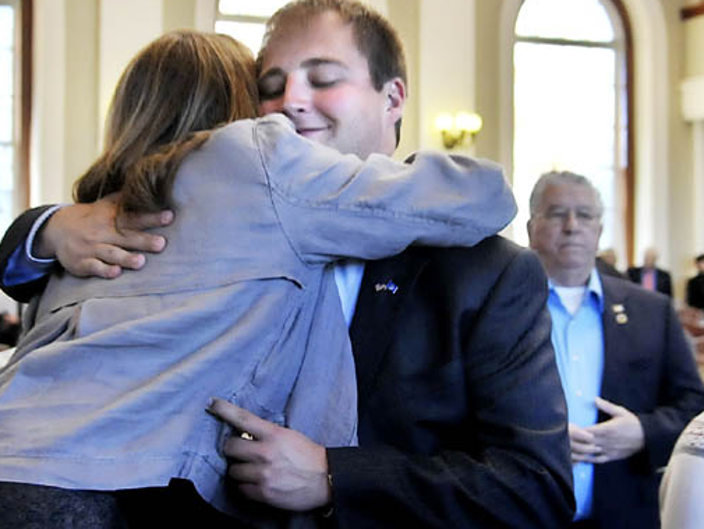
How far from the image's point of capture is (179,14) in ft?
40.1

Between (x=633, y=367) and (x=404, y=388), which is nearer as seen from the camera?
(x=404, y=388)

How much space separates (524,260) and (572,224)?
2084 mm

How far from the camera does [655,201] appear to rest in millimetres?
14425

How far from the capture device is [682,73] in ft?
47.6

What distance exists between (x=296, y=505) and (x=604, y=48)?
1354cm

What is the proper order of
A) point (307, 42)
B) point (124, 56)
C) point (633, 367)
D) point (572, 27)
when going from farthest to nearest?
point (572, 27), point (124, 56), point (633, 367), point (307, 42)

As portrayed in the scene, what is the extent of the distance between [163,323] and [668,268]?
13.6 m

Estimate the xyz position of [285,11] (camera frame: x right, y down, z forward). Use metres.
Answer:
(-0.10, -0.38, 2.00)

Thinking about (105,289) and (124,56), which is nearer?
(105,289)

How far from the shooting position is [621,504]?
11.2 ft

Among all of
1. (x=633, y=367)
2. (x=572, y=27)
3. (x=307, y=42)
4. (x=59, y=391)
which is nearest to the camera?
(x=59, y=391)

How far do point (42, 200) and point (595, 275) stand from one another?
8.91 metres

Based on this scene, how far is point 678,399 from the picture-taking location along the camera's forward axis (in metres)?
3.57

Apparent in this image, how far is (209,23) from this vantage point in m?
12.3

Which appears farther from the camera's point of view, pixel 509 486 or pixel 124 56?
pixel 124 56

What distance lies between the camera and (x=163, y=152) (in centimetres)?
167

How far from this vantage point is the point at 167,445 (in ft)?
4.94

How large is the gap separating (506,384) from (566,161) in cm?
1297

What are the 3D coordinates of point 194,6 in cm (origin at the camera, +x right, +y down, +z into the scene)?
(-145, -238, 1230)

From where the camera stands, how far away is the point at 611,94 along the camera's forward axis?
48.0 ft

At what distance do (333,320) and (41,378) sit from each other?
355 millimetres

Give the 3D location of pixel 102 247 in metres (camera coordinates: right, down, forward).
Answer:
(-0.31, -0.02, 1.66)
